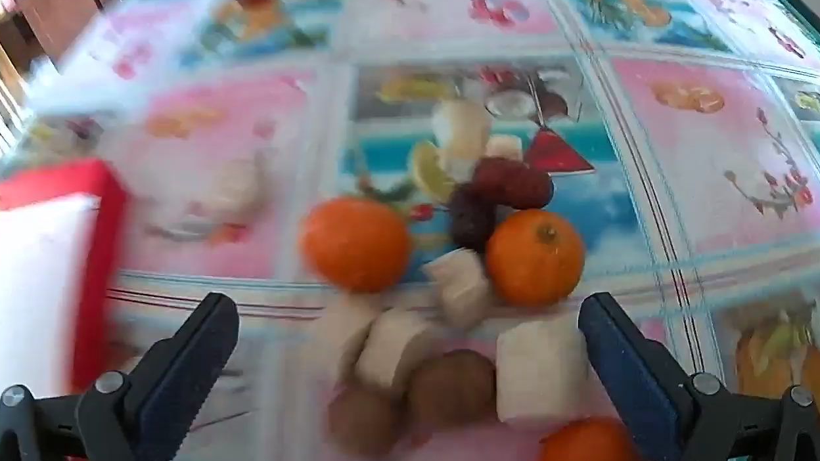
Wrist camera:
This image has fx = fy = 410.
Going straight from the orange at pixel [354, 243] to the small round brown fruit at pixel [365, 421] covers 52 millimetres.
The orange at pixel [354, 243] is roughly 35 millimetres across.
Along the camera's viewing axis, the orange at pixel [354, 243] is 119 millimetres out.
